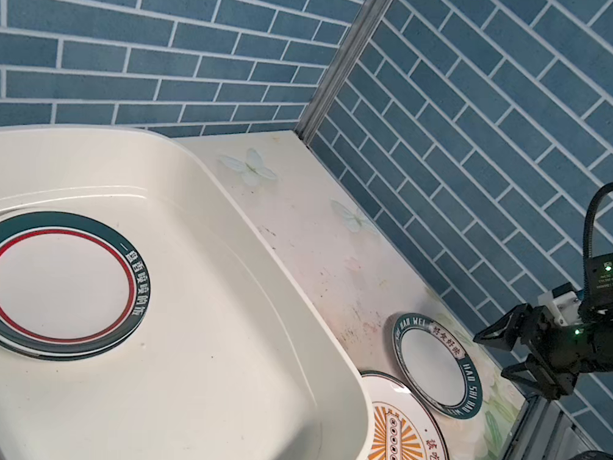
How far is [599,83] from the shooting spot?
716 mm

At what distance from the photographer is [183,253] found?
0.532m

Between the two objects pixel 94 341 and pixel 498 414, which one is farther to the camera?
pixel 498 414

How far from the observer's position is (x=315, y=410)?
46.5 centimetres

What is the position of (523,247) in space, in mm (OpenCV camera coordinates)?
(398, 40, 807)

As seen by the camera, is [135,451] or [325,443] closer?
[135,451]

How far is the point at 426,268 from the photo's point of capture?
92.5 centimetres

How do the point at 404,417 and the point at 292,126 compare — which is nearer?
the point at 404,417

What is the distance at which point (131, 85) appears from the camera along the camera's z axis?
619 millimetres

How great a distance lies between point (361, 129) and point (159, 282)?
623 millimetres

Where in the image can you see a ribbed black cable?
(588, 233)

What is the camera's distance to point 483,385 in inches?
28.21

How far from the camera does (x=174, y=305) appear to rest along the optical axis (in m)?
0.474

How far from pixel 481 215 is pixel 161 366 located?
671mm

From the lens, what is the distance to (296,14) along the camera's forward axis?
0.775 meters

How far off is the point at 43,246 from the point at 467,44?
29.91 inches

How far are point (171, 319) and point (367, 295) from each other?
1.198 ft

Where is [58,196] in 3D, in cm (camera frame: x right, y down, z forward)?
(-30.2, -3.6, 48.6)
